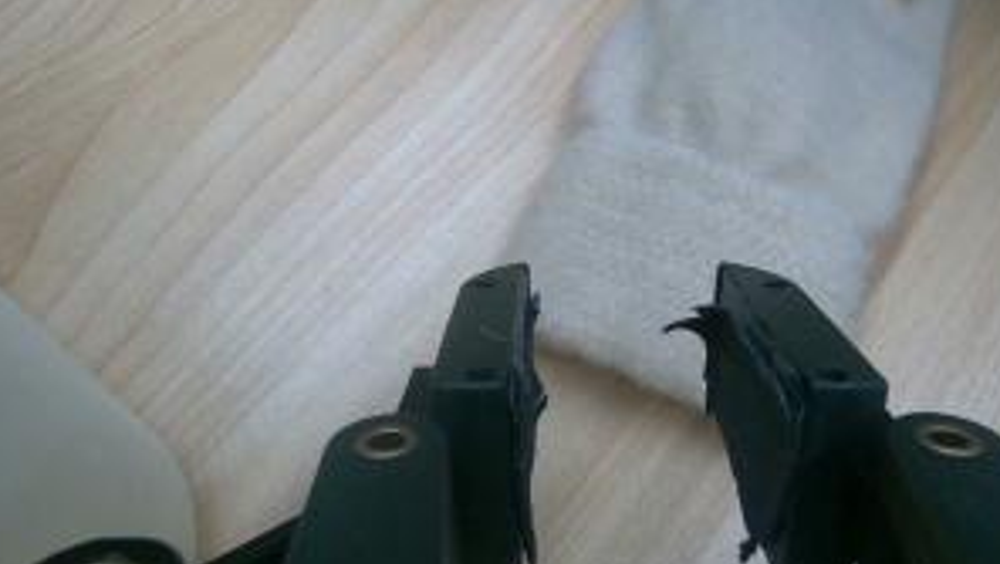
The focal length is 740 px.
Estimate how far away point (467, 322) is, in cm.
9.3
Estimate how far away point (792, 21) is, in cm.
18.8
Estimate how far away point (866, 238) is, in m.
0.175
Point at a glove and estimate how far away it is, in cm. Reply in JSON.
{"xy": [755, 103], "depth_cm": 17.3}
